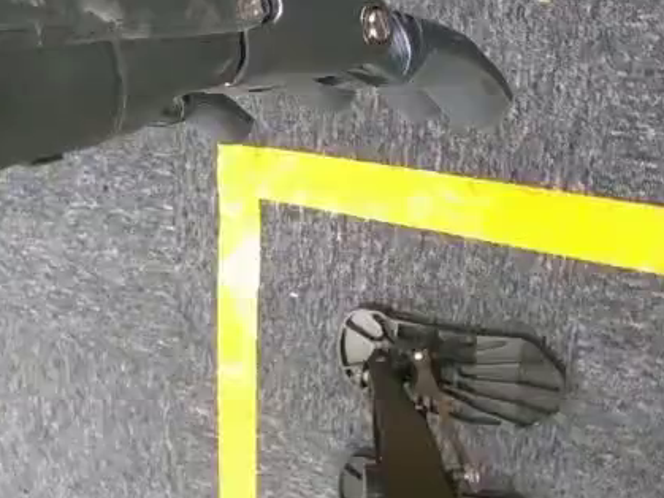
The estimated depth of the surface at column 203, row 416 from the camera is 898 mm.
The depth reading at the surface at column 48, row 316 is 961 mm.
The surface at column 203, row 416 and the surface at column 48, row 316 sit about 269 mm from each other.
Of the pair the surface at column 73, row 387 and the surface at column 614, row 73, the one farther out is the surface at column 73, row 387.
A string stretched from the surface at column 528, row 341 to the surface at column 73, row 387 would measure 649 mm.
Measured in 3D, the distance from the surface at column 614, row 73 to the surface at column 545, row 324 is 245 mm.
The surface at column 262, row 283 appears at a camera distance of 803 mm.
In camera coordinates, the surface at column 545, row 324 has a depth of 676 mm.
